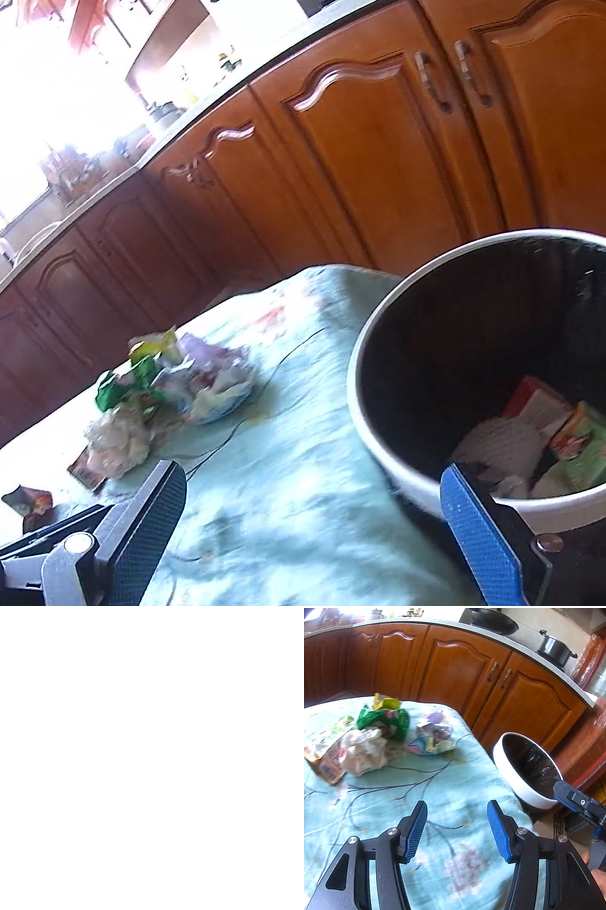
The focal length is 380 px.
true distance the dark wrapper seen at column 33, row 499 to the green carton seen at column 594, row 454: 50 centimeters
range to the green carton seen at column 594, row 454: 19 centimeters
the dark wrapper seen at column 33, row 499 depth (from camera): 28 centimeters
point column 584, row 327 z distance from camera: 22 centimeters
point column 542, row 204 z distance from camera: 53 centimeters
